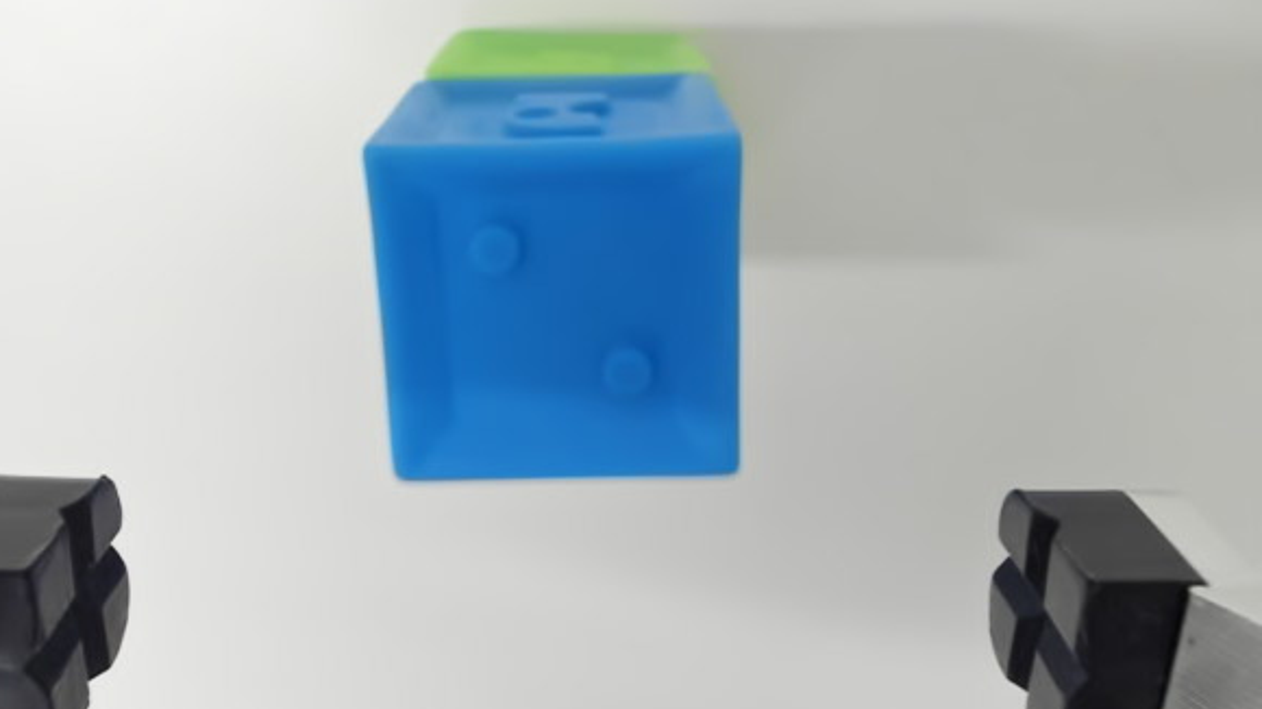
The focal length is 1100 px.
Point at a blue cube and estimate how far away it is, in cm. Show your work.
Position in the image: (558, 214)
Endpoints: (380, 281), (736, 272)
Span in the image = √((736 - 380)² + (281 - 272)²) = 356 px
Real span ≈ 5.2 cm
Distance = focal length × real span / span in the image = 1100 × 5.2 / 356 = 16.1 cm
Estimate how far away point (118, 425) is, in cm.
28.0
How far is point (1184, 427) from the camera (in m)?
0.281
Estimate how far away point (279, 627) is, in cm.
29.7
